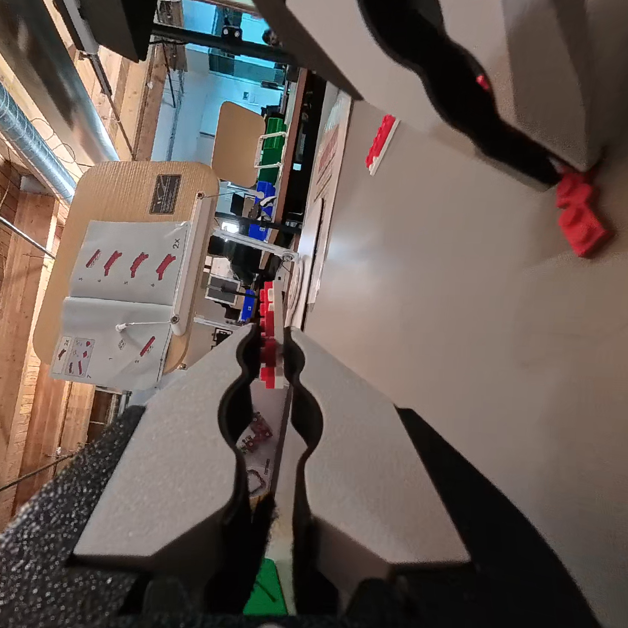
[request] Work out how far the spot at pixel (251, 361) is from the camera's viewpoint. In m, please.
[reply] About 0.123 m
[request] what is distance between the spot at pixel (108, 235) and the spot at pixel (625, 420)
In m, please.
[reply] About 0.636 m
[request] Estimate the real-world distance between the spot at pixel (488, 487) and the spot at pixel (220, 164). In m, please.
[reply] About 2.113 m
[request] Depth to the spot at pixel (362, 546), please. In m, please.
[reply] About 0.062 m
